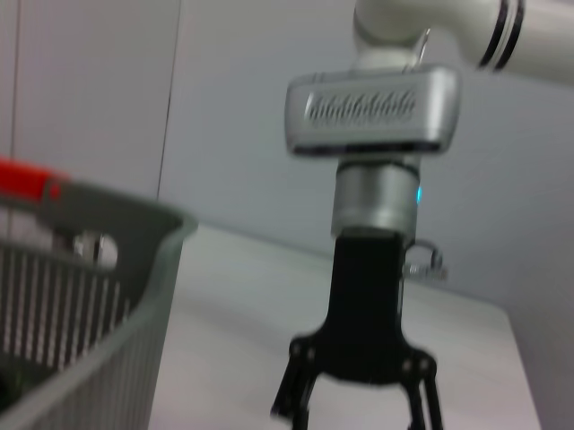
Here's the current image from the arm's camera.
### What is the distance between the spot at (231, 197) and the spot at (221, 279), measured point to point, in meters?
0.222

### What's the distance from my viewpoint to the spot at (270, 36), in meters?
0.833

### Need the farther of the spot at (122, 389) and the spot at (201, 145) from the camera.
spot at (201, 145)

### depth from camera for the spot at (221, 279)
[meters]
0.719

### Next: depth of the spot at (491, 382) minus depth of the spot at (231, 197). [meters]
-0.308

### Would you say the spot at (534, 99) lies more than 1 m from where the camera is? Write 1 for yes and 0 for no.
0

